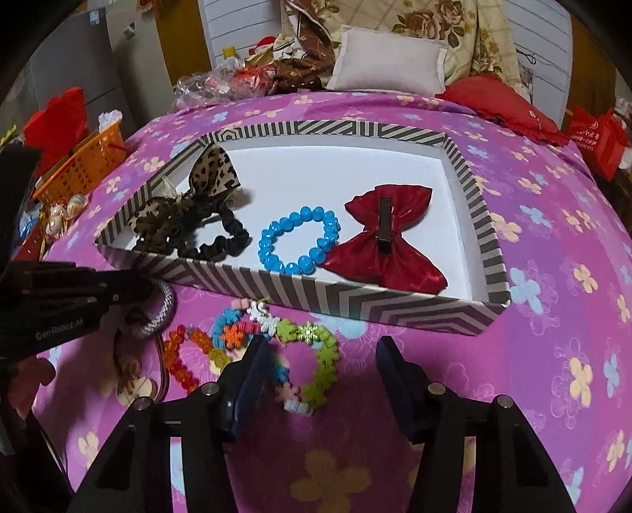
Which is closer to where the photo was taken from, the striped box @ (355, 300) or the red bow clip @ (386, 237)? The striped box.
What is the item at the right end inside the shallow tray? A dark red hair bow
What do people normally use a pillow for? Resting the head while sleeping
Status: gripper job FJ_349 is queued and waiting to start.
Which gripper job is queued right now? The queued gripper job is FJ_349.
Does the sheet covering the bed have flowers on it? Yes, the sheet has a flower pattern.
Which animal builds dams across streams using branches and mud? Beavers build dams from branches and mud.
